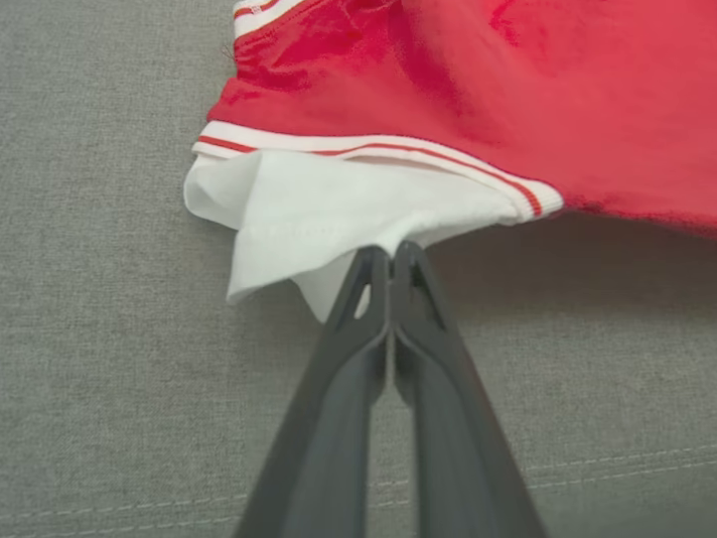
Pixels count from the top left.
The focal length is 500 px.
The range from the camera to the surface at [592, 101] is 0.261 metres.
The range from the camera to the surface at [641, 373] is 0.216 metres.
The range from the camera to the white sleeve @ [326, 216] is 0.146 metres.
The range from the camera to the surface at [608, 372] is 0.214 metres.
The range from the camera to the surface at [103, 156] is 0.222 metres.
